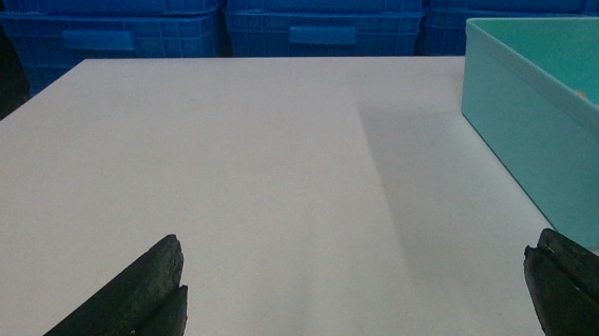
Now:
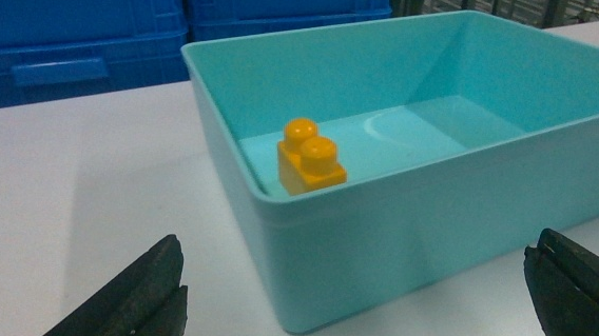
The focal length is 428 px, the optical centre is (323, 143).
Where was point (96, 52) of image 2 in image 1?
[351, 23]
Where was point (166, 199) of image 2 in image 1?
[432, 140]
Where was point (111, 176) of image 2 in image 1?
[381, 117]
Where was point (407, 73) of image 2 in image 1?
out of view
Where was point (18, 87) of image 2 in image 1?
[287, 44]
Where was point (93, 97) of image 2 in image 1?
[346, 59]
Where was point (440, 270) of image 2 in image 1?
out of view
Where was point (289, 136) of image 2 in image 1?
hidden
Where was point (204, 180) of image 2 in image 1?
[461, 132]
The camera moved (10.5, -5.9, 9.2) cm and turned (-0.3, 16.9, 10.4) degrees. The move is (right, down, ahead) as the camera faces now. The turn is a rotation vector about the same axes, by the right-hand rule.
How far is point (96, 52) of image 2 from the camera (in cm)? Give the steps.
Match in image 1: (351, 23)
Lens distortion: small
Corrected for the turn = (351, 23) rotated by (0.3, -16.9, -10.4) degrees = (200, 25)
Shift in x = 200 - 96 = 104 px
Pixels from centre = 200 - 323 = -123 px
Depth = (focal length * move right - pixels from centre * move ahead) / shift = (428 * 10.5 - (-123) * 9.2) / 104 = (4494 - (-1131.6)) / 104 = 5625.6 / 104 = 54.1 cm
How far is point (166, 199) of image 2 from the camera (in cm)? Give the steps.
Match in image 1: (432, 140)
Lens distortion: small
Corrected for the turn = (432, 140) rotated by (0.3, -16.9, -10.4) degrees = (302, 130)
Shift in x = 302 - 166 = 136 px
Pixels from centre = 302 - 323 = -21 px
Depth = (focal length * move right - pixels from centre * move ahead) / shift = (428 * 10.5 - (-21) * 9.2) / 136 = (4494 - (-193.2)) / 136 = 4687.2 / 136 = 34.5 cm
